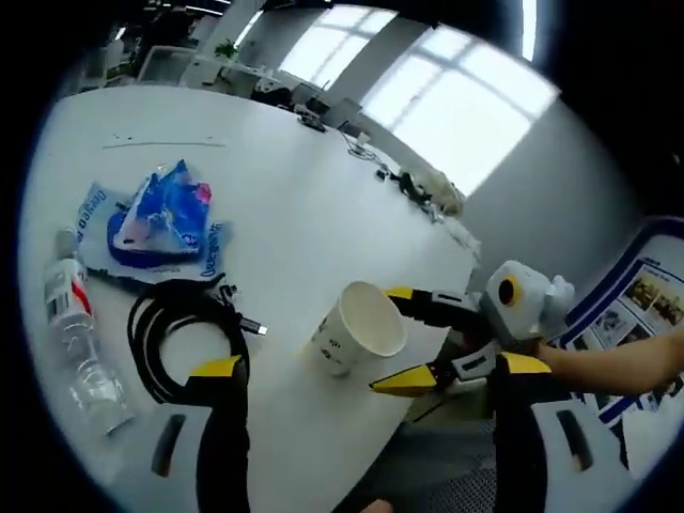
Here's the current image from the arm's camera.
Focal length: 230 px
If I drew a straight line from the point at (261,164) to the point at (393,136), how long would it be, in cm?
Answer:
226.3 cm.
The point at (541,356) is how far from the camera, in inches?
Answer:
6.6 in.
